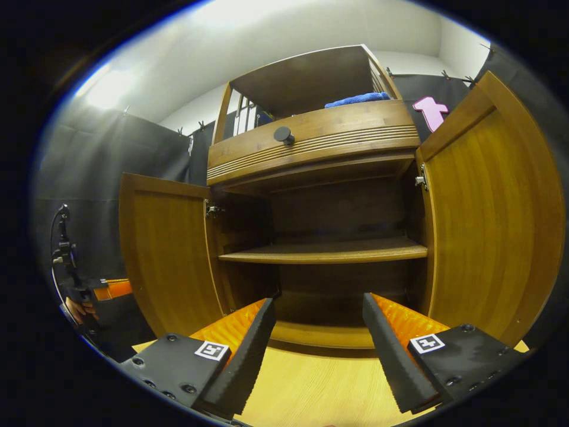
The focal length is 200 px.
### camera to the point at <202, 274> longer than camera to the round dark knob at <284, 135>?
yes

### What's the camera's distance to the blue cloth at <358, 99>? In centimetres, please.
37.9 centimetres

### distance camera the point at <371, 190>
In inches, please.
26.1 inches

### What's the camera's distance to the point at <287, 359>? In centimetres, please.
44.6 centimetres

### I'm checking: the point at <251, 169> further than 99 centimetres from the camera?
no

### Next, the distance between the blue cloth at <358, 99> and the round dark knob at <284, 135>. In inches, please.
9.0 inches

